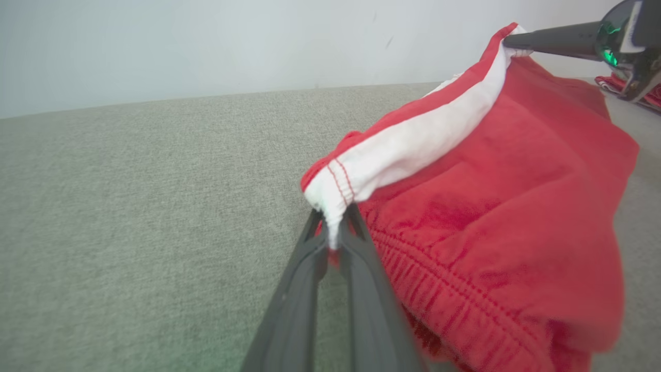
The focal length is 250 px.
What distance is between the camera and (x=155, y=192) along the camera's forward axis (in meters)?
0.15

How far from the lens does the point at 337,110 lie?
0.23 metres

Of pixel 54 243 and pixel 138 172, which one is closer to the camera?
pixel 54 243

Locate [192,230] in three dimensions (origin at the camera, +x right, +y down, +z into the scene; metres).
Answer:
(-0.073, 0.018, 0.131)

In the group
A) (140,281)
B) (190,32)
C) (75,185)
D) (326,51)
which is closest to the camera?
(140,281)

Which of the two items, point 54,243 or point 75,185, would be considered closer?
point 54,243

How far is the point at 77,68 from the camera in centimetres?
31.7

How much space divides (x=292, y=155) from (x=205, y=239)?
0.08m

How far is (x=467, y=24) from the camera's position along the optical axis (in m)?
0.43

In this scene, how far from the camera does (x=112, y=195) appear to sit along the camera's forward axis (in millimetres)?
142

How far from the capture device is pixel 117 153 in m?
0.17

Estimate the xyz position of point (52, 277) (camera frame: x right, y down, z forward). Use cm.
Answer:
(-12.8, 3.8, 10.8)

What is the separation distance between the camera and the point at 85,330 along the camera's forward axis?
0.314ft

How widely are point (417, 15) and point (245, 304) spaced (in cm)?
47.7

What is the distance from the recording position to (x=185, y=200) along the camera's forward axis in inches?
5.66

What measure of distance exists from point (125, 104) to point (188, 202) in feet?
0.50

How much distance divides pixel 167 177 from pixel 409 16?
43.1 centimetres

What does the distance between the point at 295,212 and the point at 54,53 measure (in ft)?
1.36

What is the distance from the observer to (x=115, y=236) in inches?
4.90

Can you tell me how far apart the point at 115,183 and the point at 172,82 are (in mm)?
290

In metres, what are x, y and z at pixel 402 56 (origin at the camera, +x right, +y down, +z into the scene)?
(0.125, -0.246, 0.440)

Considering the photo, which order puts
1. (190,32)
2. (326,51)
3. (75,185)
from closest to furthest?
1. (75,185)
2. (190,32)
3. (326,51)

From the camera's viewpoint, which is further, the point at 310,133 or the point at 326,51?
the point at 326,51
